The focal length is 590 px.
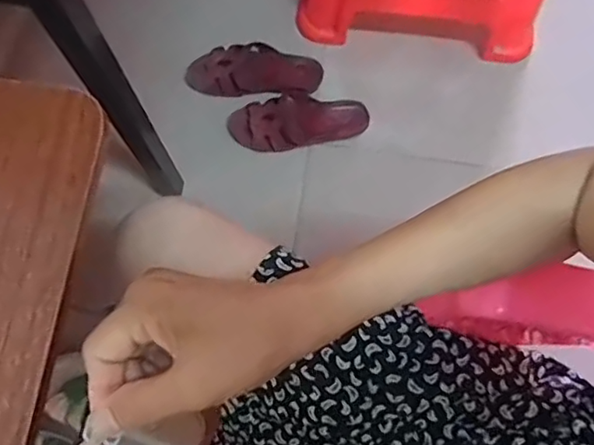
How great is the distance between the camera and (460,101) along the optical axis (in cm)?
108.5

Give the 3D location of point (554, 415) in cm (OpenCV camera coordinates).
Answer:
(18.8, 14.1, 43.0)

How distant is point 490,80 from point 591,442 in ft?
2.660

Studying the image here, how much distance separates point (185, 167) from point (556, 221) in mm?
745

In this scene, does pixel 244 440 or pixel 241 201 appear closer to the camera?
pixel 244 440

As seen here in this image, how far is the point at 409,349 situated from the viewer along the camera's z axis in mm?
452

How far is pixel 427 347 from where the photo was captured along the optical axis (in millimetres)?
456

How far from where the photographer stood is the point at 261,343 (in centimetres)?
29.9

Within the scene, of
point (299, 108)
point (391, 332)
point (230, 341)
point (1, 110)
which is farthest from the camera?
point (299, 108)

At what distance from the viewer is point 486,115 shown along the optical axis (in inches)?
42.97

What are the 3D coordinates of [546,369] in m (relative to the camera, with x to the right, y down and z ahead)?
(0.205, 0.121, 0.484)

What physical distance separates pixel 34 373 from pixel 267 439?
22.1 centimetres

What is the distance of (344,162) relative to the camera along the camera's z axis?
39.50 inches

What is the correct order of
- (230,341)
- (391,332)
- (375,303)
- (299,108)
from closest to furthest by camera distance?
(230,341), (375,303), (391,332), (299,108)

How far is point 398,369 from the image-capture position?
44.5 centimetres

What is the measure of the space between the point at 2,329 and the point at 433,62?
2.898 feet

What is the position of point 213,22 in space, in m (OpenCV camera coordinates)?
(-0.143, -0.342, 1.009)

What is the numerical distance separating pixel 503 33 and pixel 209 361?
88.8 centimetres

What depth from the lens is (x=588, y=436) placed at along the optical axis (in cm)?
36.4

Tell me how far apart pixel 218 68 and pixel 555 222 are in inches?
28.29

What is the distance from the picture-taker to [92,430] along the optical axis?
299mm

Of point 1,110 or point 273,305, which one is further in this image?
point 1,110

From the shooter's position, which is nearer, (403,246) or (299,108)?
(403,246)
